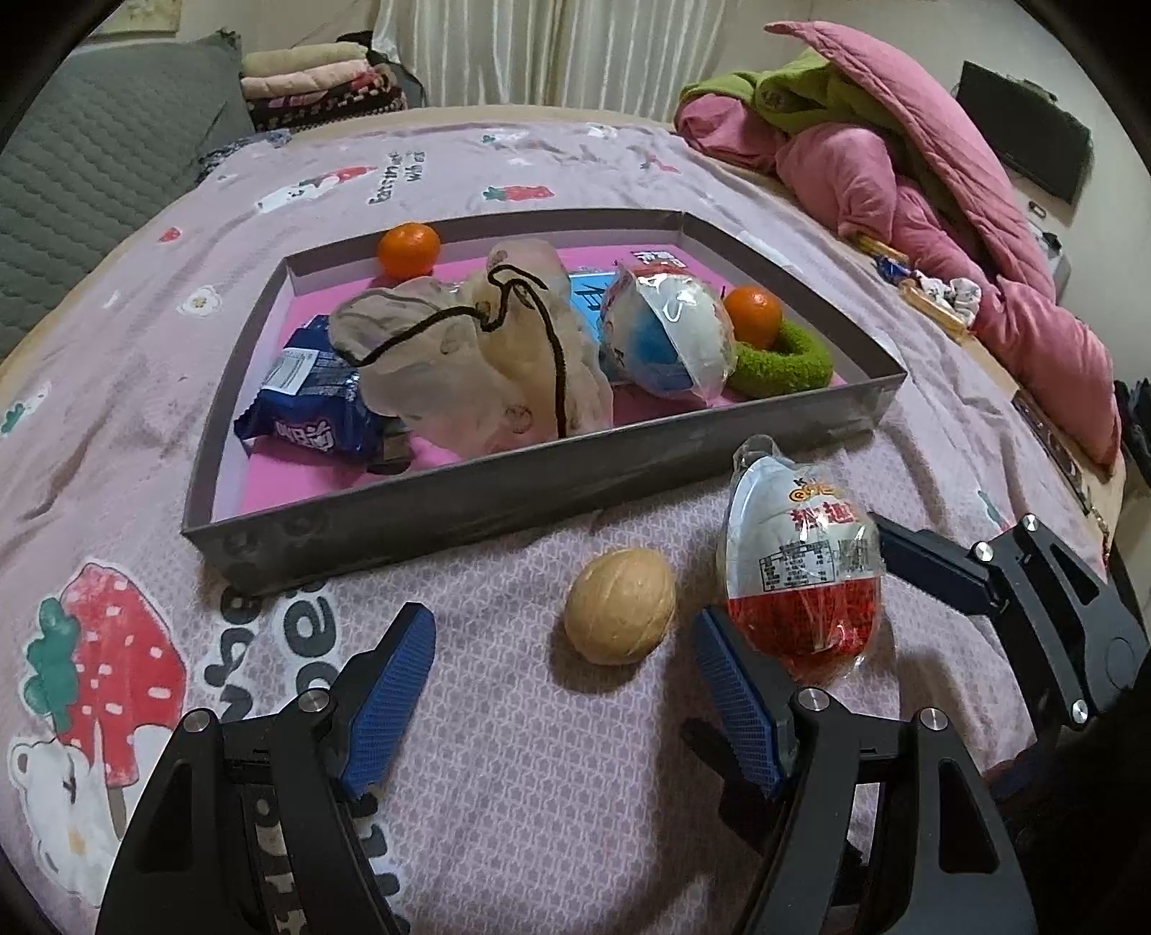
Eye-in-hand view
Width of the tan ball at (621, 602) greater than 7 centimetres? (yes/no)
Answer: no
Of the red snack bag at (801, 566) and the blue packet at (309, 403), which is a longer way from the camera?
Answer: the blue packet
